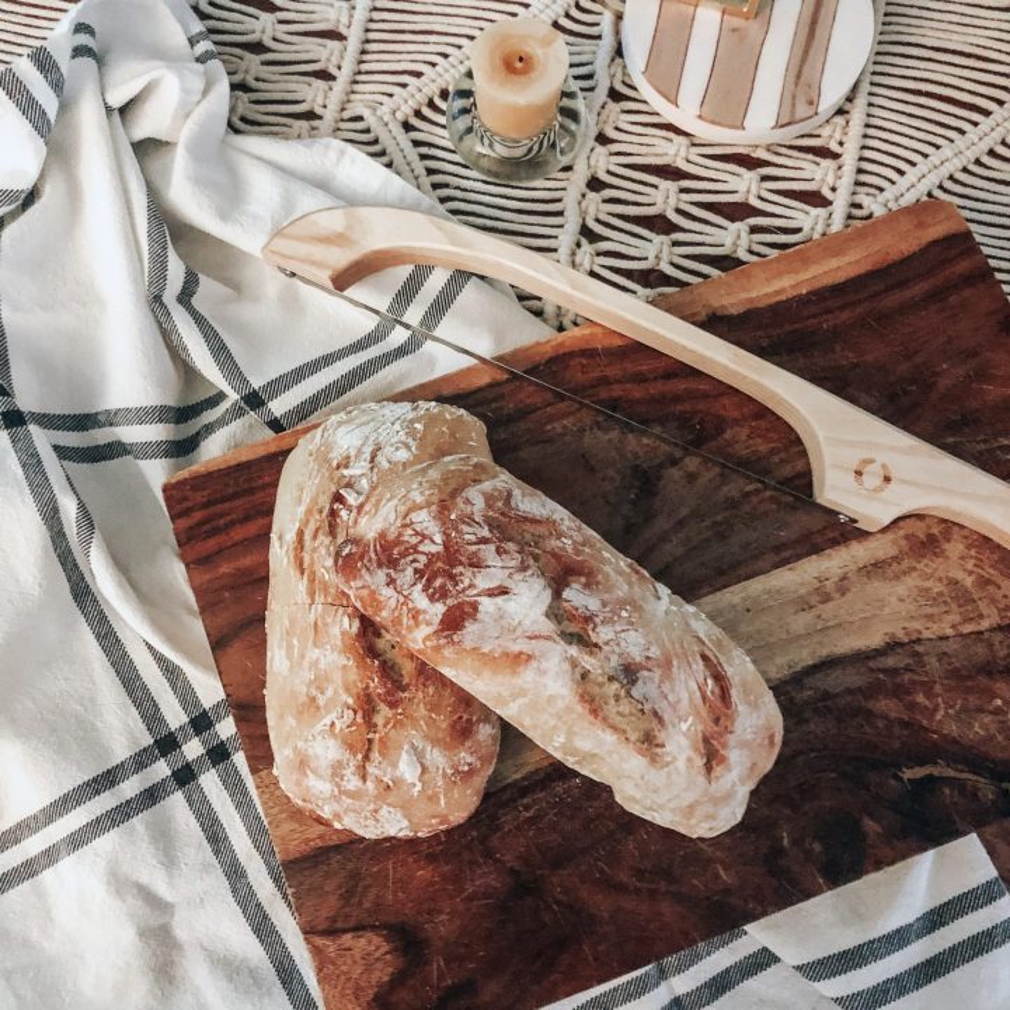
Input: How wide is the white pillar candle, so I know how far to open the claw in cm?
Output: 5.6 cm.
Input: Quick question, how long is the thin serrated blade in cm?
Output: 28.4 cm.
Input: Looking at the glass candle holder, how wide is it in cm?
Output: 6.5 cm.
Input: Estimate the actual length of the crusty bread loaf at pixel x=560, y=631. Measure in cm.
Output: 22.1 cm.
Input: Could you estimate how far the thin serrated blade is from the camera in cm?
Output: 74.9 cm.
